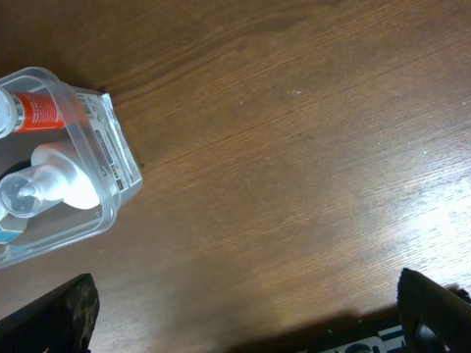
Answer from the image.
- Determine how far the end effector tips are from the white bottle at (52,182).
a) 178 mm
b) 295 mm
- a
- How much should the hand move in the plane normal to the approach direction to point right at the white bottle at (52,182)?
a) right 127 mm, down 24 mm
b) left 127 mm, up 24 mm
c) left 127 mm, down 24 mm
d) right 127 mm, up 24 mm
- c
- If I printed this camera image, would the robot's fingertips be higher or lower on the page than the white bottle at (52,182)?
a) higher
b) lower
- b
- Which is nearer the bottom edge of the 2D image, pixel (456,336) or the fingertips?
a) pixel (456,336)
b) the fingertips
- a
